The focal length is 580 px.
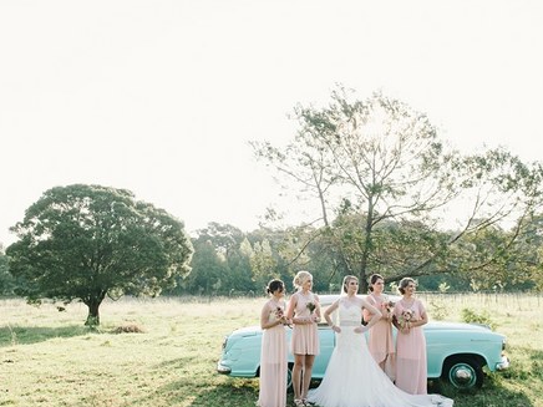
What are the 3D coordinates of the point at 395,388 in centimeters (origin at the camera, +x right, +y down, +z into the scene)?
(198, 297, 937)

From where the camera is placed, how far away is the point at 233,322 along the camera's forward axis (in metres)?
24.1

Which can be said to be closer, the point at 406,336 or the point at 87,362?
the point at 406,336

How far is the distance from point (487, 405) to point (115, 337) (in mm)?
13539

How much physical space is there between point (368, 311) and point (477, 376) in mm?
2675

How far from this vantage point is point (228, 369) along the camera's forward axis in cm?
1029

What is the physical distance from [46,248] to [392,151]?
16.1m

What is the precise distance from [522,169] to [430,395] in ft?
27.0

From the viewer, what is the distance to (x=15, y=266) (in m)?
25.4

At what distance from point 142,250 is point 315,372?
1680cm

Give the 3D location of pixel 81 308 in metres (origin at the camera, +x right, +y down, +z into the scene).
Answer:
(-11.22, 6.18, 34.14)

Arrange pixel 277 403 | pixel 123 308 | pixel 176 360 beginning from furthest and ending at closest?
1. pixel 123 308
2. pixel 176 360
3. pixel 277 403

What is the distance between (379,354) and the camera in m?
9.98

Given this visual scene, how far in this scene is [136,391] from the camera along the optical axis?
35.9 ft

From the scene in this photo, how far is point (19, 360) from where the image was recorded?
1493 centimetres

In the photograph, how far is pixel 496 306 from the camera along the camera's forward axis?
3359 centimetres

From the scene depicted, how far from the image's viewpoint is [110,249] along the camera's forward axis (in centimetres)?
2573

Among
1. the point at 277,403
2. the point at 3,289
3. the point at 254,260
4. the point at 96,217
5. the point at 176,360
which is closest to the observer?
the point at 277,403

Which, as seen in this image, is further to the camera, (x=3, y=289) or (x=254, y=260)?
(x=3, y=289)

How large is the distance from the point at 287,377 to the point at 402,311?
224 centimetres

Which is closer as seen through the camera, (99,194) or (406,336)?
(406,336)

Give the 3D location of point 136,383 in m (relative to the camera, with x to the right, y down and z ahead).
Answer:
(-2.70, 3.61, 11.58)

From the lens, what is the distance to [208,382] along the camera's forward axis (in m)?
11.5
